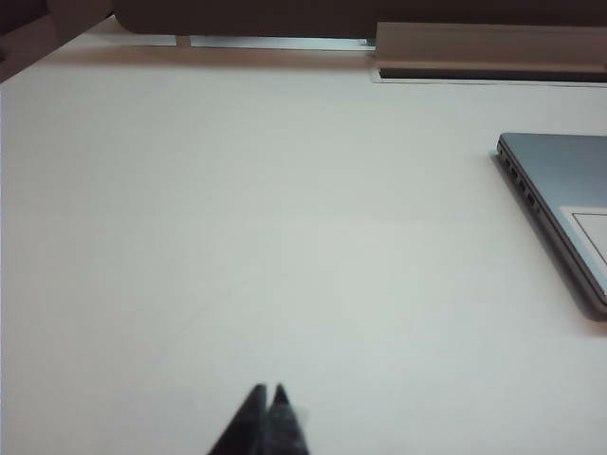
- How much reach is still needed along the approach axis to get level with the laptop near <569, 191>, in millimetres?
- 262 mm
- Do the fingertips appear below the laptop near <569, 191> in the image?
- yes
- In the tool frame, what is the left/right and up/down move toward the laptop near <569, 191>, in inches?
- 8.6 in right and 2.6 in down
